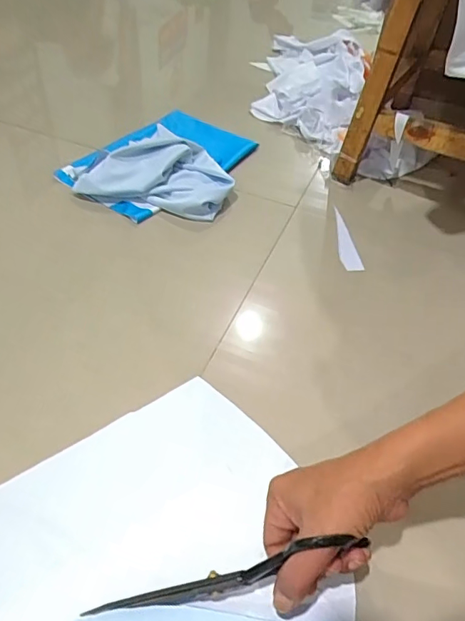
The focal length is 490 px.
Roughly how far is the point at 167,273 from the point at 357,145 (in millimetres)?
365

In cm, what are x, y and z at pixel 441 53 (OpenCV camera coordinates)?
(37.4, -46.0, 88.6)

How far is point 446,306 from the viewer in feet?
2.151

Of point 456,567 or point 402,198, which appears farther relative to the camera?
point 402,198

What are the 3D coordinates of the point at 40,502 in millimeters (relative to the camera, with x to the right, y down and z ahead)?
(-170, 170, 436)

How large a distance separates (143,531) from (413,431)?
24.4 centimetres

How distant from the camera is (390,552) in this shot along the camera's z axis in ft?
1.407

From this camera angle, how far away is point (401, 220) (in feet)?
2.505

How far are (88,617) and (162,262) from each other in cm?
42.5

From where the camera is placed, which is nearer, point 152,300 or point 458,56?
point 458,56

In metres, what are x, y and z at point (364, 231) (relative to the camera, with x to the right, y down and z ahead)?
(0.195, -0.117, 0.733)

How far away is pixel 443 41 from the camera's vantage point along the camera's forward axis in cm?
84.6

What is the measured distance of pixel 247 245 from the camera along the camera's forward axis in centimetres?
71.7

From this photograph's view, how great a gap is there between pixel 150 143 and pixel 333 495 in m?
0.619

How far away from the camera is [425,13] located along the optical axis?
75.3 centimetres

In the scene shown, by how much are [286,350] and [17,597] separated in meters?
0.352

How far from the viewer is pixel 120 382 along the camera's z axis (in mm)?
550

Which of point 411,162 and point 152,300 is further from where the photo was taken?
point 411,162

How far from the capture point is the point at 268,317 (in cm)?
60.1

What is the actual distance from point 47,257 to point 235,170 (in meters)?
0.328

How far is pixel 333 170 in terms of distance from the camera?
2.672ft

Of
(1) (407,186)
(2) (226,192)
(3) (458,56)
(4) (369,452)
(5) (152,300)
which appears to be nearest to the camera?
(4) (369,452)

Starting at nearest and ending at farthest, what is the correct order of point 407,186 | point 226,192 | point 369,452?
point 369,452
point 226,192
point 407,186
